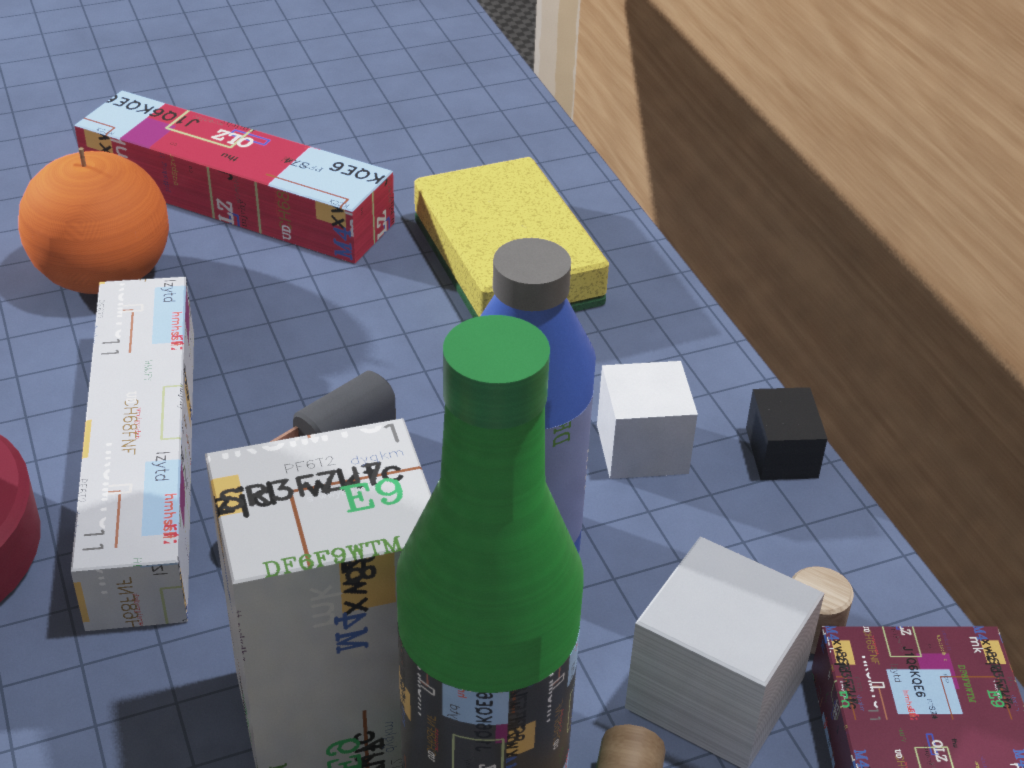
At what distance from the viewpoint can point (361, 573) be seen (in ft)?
1.676

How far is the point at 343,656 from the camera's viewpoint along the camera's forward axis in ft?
1.758

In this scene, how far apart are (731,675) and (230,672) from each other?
0.206m

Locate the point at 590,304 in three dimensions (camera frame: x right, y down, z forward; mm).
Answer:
(42, -43, 811)

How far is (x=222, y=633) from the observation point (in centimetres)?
63.8

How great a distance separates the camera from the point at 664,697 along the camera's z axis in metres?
0.595

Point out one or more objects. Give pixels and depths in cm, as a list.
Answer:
- box [318,589]: 51.0 cm
- bottle [490,570]: 45.2 cm

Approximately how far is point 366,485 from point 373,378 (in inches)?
7.29

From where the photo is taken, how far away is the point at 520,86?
990 millimetres

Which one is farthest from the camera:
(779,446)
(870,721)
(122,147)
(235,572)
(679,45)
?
(679,45)

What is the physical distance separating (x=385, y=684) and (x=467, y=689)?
8.4 centimetres

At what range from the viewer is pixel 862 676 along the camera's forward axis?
595mm

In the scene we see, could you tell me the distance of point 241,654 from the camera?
528mm

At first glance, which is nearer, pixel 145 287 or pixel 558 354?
pixel 558 354

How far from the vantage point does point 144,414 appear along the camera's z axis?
0.683 meters

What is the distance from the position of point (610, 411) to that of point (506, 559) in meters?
0.259

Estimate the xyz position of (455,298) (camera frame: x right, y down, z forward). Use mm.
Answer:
(-30, -46, 817)

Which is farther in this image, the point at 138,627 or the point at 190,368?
the point at 190,368
